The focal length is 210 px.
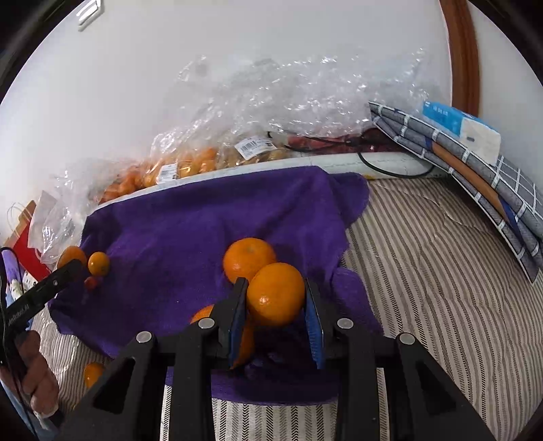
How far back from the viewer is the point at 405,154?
221mm

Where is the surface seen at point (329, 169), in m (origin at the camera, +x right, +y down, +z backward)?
(0.061, -0.070, -0.225)

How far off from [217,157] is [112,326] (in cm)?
27.2

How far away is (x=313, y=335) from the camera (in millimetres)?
80

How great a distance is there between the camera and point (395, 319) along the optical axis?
0.401 feet

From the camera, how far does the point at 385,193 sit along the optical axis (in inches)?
8.63

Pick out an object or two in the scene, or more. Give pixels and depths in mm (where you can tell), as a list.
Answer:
- tangerine (276, 293): 97 mm
- blue tissue pack (462, 129)
- striped bedcover (441, 271): 135 mm

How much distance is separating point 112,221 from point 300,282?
1.010 feet

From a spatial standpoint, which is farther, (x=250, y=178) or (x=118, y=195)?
(x=118, y=195)

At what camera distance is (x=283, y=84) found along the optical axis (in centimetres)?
27.4

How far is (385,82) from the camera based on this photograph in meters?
0.266

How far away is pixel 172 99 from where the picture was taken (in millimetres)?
313

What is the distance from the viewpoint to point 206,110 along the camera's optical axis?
0.320m

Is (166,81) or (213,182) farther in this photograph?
(166,81)

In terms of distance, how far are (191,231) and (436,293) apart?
248 mm

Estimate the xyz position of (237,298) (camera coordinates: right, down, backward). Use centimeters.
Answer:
(-1.8, 3.2, -9.4)

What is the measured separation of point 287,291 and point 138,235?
9.56 inches

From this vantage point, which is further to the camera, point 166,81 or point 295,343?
point 166,81
